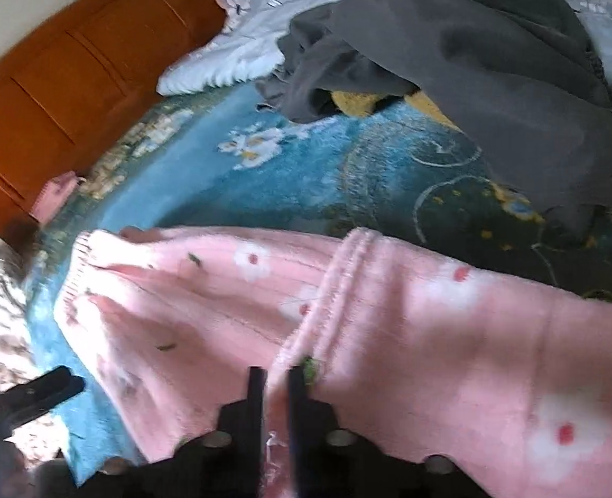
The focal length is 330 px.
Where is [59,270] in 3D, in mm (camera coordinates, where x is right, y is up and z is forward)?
(-499, -27, 522)

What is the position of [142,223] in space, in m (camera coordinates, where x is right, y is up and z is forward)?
(-0.258, 0.047, 0.473)

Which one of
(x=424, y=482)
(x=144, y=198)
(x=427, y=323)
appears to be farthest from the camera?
(x=144, y=198)

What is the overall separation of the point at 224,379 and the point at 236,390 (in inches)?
0.53

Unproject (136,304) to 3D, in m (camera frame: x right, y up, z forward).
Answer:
(-0.162, -0.051, 0.278)

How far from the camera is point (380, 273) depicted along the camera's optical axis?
15.6 cm

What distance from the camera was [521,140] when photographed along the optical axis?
0.19 meters

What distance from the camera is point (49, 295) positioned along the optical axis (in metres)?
0.48

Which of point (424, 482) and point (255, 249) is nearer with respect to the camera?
point (424, 482)

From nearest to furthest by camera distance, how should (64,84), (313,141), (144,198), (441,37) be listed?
(441,37), (313,141), (144,198), (64,84)

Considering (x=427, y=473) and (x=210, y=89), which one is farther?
(x=210, y=89)

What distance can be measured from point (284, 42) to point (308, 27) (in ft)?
0.26

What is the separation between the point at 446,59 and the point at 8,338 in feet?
3.26

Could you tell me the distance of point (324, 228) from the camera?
0.29 m

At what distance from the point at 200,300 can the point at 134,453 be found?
0.15m

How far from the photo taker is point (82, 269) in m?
0.34

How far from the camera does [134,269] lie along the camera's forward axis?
1.015ft

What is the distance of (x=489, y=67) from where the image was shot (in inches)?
6.96

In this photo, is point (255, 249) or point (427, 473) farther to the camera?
point (255, 249)

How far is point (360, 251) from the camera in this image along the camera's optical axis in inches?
6.57

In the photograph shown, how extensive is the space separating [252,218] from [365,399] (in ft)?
0.86

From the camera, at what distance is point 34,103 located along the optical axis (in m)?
0.72

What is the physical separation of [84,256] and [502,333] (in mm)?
434
